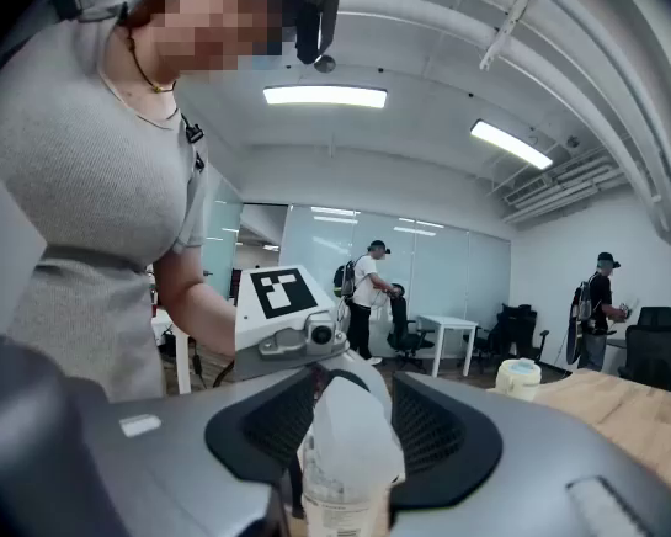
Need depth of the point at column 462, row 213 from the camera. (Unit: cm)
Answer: 293.3 centimetres
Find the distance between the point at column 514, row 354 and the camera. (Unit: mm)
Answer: 1568 millimetres
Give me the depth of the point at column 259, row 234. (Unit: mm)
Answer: 3354 millimetres
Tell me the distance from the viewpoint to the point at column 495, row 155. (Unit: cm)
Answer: 212.0 centimetres
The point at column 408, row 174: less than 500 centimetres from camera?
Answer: Yes
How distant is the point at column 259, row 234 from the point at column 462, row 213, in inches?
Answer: 149.0 inches
